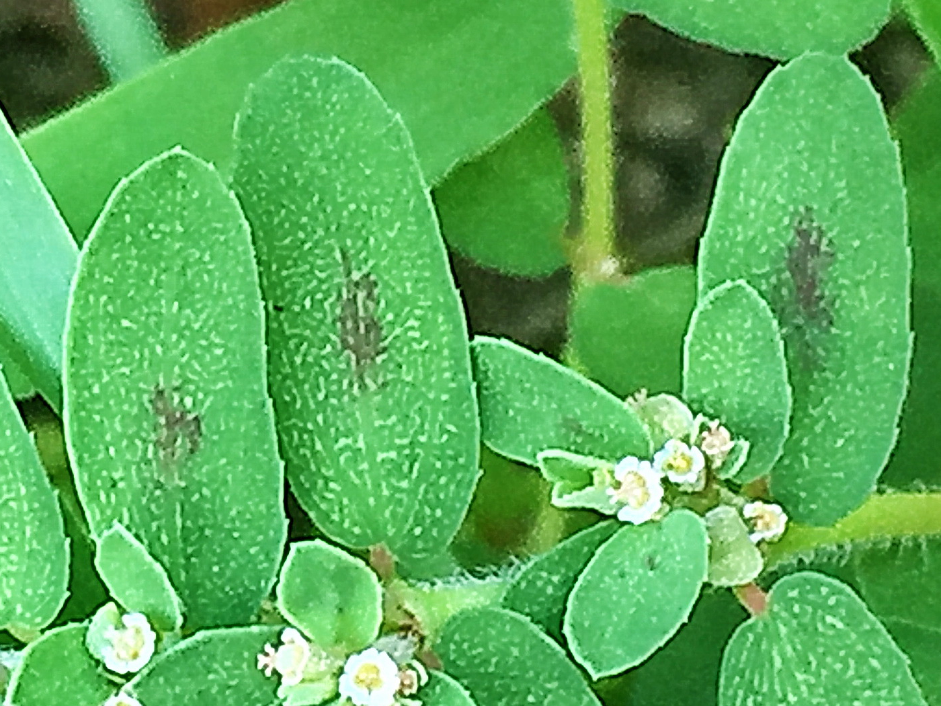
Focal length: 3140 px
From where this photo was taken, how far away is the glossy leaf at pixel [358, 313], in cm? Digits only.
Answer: 7.1
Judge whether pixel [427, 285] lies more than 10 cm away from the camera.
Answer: no
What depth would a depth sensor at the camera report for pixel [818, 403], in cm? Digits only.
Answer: 7.3
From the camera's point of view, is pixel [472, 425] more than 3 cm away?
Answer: yes
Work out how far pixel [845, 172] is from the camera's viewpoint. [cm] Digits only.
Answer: 7.2
